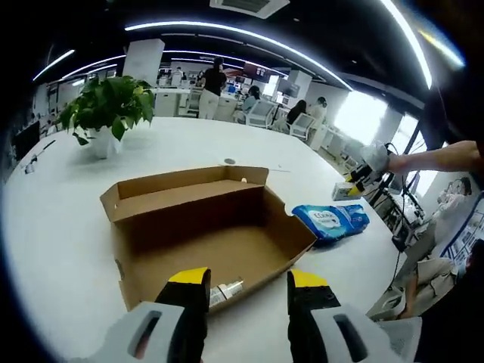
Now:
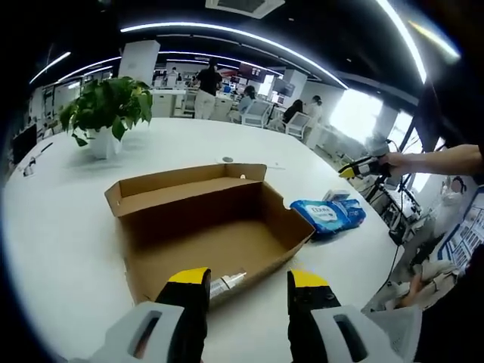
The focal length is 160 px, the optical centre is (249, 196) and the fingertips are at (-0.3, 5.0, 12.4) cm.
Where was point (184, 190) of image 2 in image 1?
[184, 193]
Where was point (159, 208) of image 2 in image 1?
[157, 212]
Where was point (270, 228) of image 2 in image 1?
[271, 235]
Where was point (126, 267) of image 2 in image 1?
[121, 275]
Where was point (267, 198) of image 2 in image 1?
[268, 204]
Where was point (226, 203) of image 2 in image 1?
[226, 208]
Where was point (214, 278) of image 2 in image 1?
[212, 286]
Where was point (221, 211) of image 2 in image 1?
[220, 216]
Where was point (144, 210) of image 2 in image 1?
[142, 215]
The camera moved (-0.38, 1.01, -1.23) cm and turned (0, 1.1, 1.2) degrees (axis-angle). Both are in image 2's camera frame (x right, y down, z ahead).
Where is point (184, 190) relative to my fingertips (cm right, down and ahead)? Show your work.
In image 1: (184, 193)
Lens distortion: small
With the camera's turn undone = (184, 193) rotated by (0, -1.1, -1.2) degrees = (180, 194)
Parallax in x = 180 − 184 = -4 px, too small to triangulate
Depth by eye ≈ 29.7 cm
Right of the camera ≈ -12.7 cm
Down from the camera ≈ -1.3 cm
From the fingertips = (right, down, depth) − fingertips = (-12.7, -1.3, 29.7) − (-0.3, 5.0, 12.4) = (-12.4, -6.3, 17.3) cm
Between the fingers? no
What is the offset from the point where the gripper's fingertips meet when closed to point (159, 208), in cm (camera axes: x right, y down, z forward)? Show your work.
In image 1: (157, 212)
Lens distortion: too large to triangulate
Depth by eye ≈ 21.4 cm
Right of the camera ≈ -13.6 cm
Down from the camera ≈ 1.7 cm
From the fingertips = (right, down, depth) − fingertips = (-13.6, 1.7, 21.4) − (-0.3, 5.0, 12.4) = (-13.3, -3.3, 9.0) cm
Between the fingers? no
